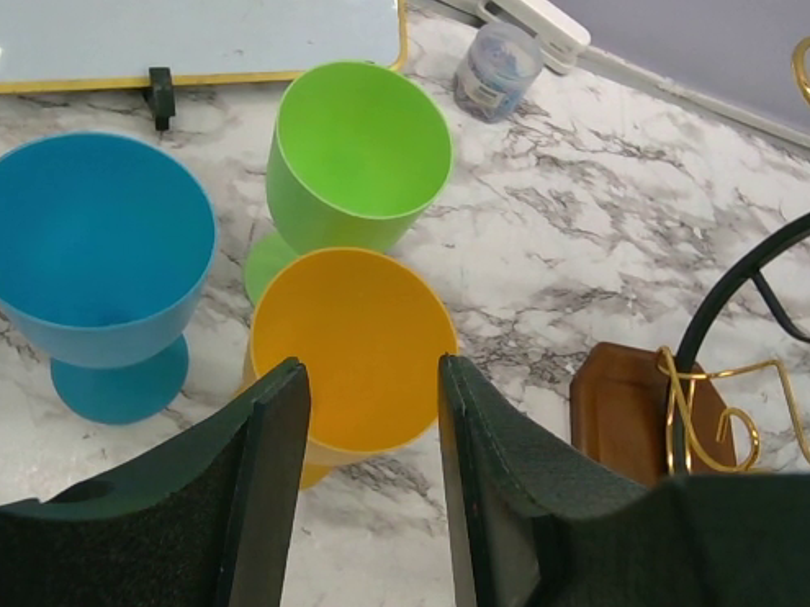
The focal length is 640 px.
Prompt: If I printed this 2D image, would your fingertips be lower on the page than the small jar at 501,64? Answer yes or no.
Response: Yes.

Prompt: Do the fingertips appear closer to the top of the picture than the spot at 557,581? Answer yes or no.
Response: Yes.

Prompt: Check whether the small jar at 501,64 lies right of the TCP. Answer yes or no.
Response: Yes.

